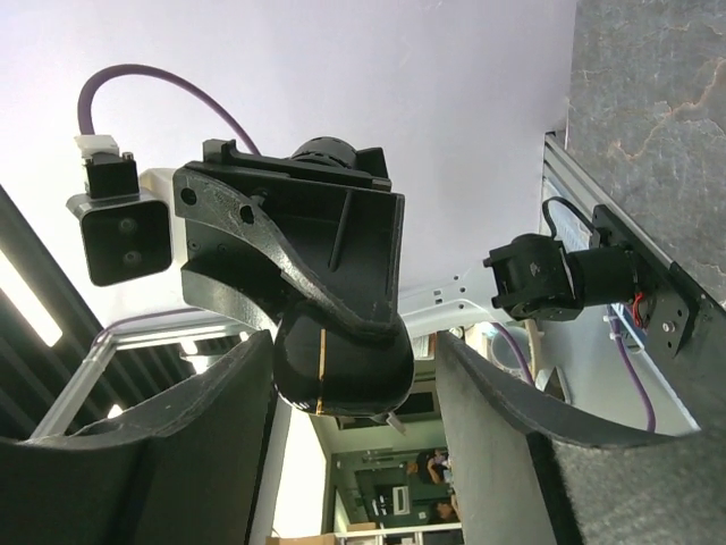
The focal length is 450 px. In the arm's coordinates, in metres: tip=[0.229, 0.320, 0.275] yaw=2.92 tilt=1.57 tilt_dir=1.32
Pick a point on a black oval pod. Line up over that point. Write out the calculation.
Black oval pod: pixel (334, 374)
Going straight down, the gripper lands at: (402, 331)
Offset right in the picture ≈ -0.011 m
Offset up in the picture ≈ 0.020 m, after correcting for the viewing angle (in raw pixels, the point is below the landing spot)
Picture right, in the arm's axes = (cos(yaw), sin(yaw)) = (cos(2.92), sin(2.92)) = (-0.976, 0.220)
Picture up, in the arm's axes = (-sin(yaw), cos(yaw)) = (-0.220, -0.976)
Move = offset right × picture right + offset up × picture up = -0.011 × (-0.976, 0.220) + 0.020 × (-0.220, -0.976) = (0.006, -0.022) m
New position = tip + move = (0.229, 0.320) + (0.006, -0.022) = (0.235, 0.298) m
Distance to move = √(0.006² + (-0.022)²) = 0.023 m
Lined up before the move (within 0.02 m)? 0.023 ≥ 0.02, so no
